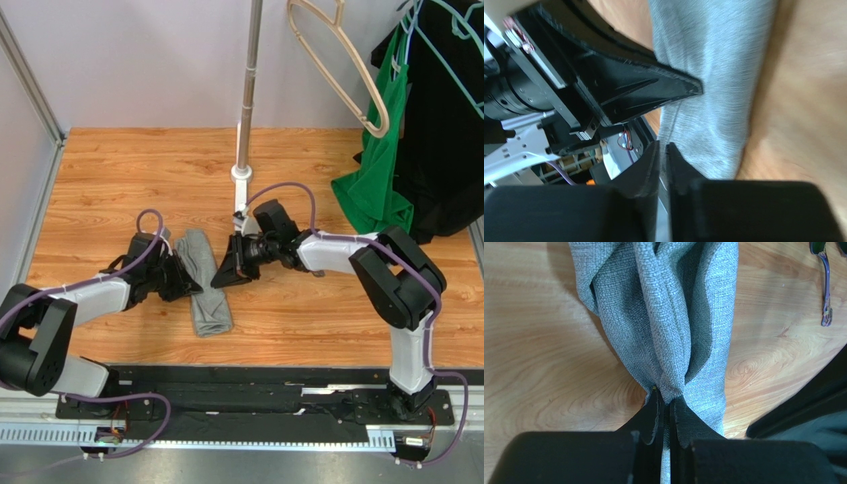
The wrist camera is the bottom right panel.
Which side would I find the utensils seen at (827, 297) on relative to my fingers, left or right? right
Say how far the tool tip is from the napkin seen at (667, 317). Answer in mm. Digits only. 63
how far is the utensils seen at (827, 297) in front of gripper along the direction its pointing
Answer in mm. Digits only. 158
